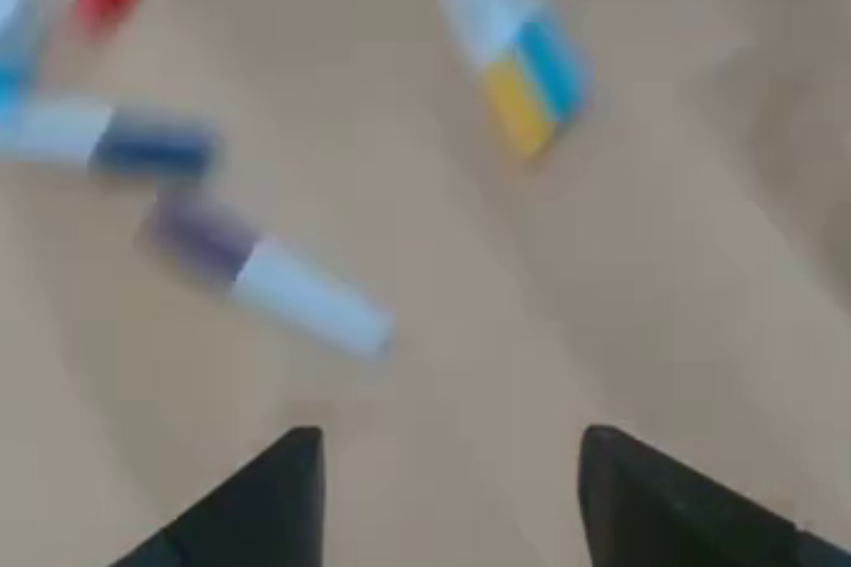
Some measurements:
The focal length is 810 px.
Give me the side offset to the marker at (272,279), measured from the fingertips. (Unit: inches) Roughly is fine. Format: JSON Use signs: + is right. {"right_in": -2}
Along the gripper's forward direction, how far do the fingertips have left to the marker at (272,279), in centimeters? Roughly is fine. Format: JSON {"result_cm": 15}
